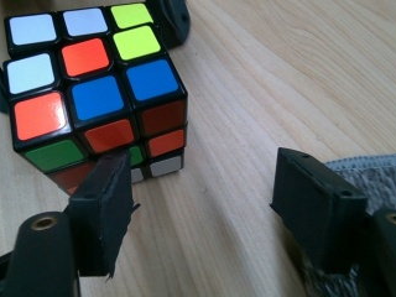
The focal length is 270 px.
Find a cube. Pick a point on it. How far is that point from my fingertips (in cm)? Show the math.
Where the fingertips would meet: pixel (201, 164), depth ≈ 11.2 cm
Cube: pixel (94, 93), depth ≈ 7.4 cm
Ahead = object depth − fingertip depth = 7.4 − 11.2 = -3.8 cm
Right of the fingertips ≈ -3.3 cm
Down from the fingertips ≈ -2.2 cm
Straight-line distance = √(ahead² + right² + down²) = √((-3.8)² + (-3.3)² + (-2.2)²) = 5.5 cm
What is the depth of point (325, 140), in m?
0.15
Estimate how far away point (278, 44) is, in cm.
18.9
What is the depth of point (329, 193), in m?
0.07
